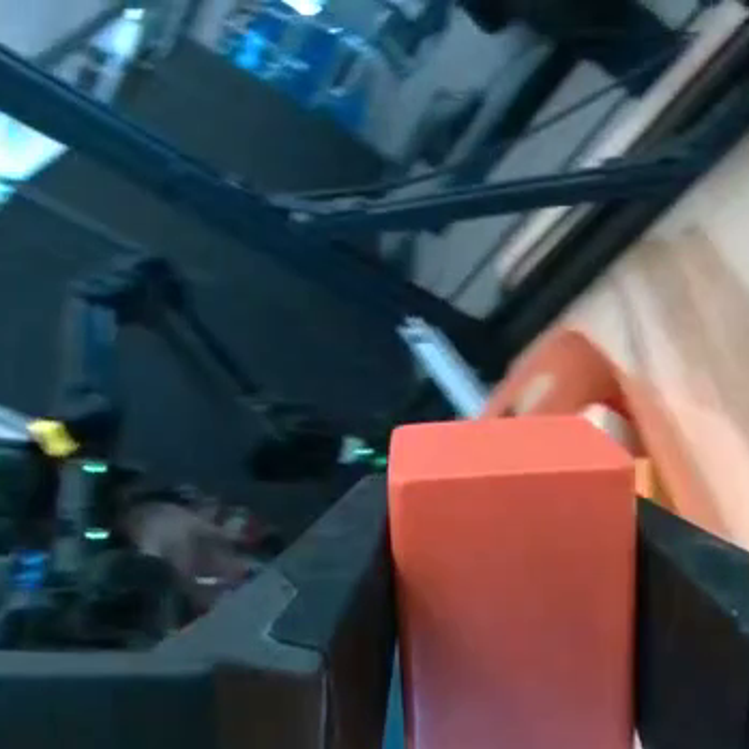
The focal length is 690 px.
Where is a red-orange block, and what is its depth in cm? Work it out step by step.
Location: (509, 486)
Edge pixels: (398, 594), (634, 594)
Span in the image = 634 - 398 = 236 px
Real span ≈ 2.8 cm
Depth = focal length · real span / span in the image = 690 · 2.8 / 236 = 8.2 cm
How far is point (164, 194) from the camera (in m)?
0.519
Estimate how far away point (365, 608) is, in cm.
7.6
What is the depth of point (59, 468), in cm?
51.7
